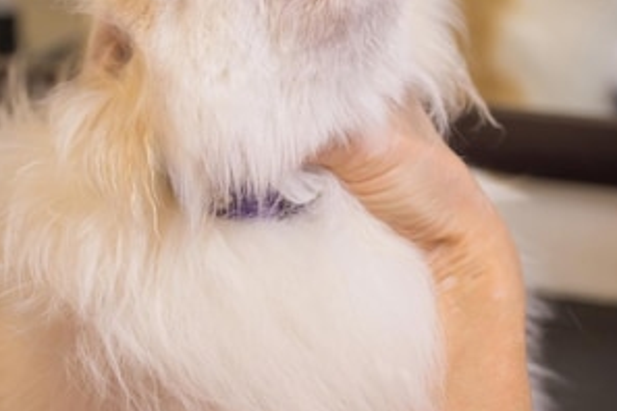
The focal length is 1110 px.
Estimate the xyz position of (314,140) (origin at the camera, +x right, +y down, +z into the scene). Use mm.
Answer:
(3, -31, 525)

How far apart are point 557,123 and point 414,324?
482 mm

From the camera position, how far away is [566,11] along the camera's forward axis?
3.33 ft

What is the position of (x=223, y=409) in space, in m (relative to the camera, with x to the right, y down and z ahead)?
(-0.04, 0.09, 0.50)

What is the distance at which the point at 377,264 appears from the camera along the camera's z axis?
54 cm

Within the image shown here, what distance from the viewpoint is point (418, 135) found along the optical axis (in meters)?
0.56

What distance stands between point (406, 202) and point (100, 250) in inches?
5.9

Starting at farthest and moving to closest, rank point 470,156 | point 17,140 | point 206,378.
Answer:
point 470,156 → point 17,140 → point 206,378

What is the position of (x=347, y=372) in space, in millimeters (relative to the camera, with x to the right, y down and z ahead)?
(18, 78, 519)

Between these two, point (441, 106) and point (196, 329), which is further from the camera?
point (441, 106)

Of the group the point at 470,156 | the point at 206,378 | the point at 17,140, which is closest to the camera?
the point at 206,378

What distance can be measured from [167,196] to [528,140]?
1.71 ft

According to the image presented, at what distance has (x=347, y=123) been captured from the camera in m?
0.53

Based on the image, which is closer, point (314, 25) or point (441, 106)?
point (314, 25)

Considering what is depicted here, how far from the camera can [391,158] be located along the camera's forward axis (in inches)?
21.1

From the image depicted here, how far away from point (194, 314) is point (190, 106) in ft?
0.31

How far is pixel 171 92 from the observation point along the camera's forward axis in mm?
510

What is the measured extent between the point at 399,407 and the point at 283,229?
0.33ft

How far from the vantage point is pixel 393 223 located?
0.55m

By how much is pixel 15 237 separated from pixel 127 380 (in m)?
0.09

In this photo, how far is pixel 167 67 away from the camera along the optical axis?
20.1 inches

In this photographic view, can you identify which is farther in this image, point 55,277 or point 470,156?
point 470,156

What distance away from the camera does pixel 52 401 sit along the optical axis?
53 cm
